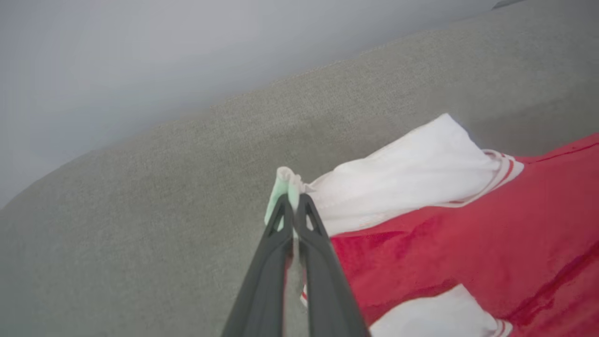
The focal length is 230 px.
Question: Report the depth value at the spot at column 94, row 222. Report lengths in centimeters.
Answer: About 25.1 centimetres.

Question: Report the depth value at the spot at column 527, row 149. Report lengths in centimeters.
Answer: About 25.2 centimetres.

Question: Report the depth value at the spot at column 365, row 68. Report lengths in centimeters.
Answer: About 29.5 centimetres.

